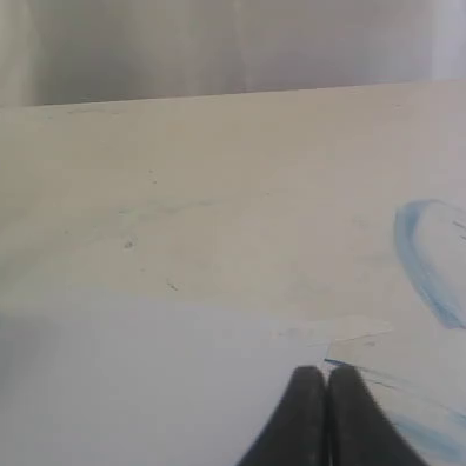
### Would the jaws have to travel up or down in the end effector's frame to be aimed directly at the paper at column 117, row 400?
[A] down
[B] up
A

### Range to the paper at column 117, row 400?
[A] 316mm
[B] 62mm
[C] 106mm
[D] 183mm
A

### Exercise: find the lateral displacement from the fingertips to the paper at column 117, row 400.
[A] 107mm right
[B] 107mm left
B

